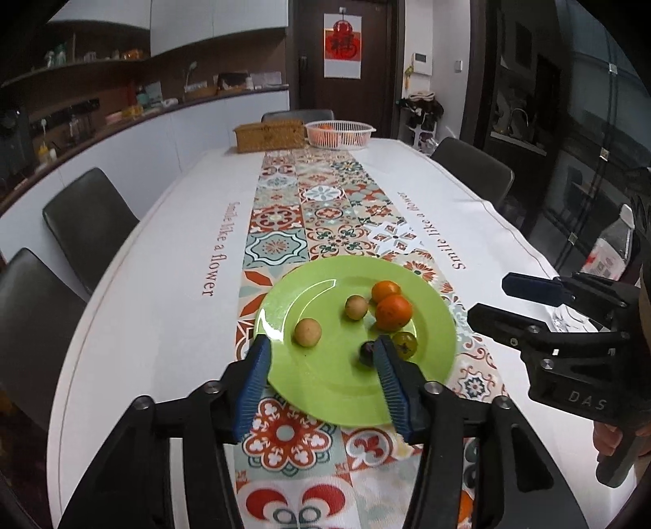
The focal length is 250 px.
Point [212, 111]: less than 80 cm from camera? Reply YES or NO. NO
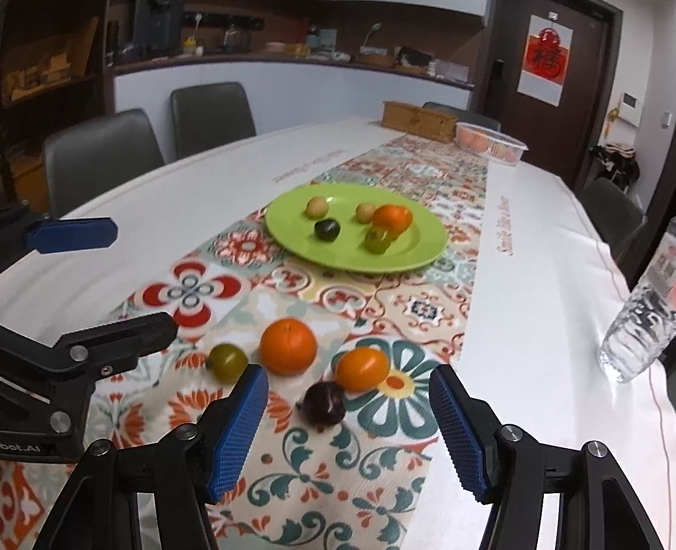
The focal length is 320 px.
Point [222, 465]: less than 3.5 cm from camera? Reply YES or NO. NO
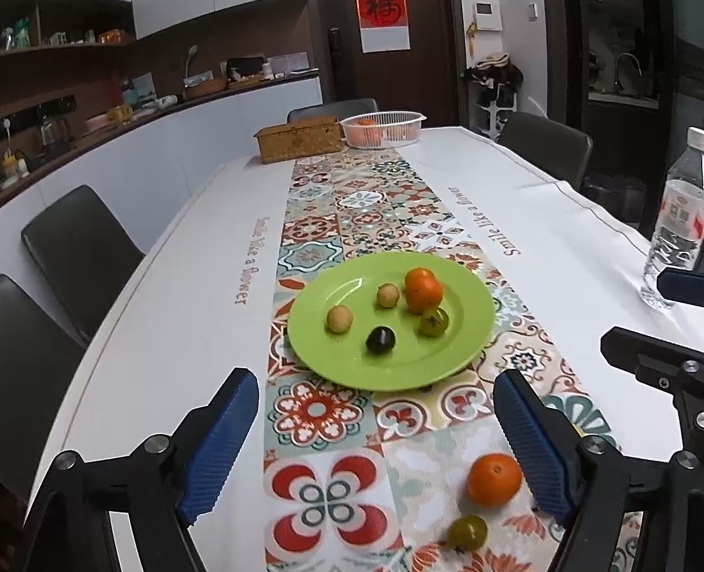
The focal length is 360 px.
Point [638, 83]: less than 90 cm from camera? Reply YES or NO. NO
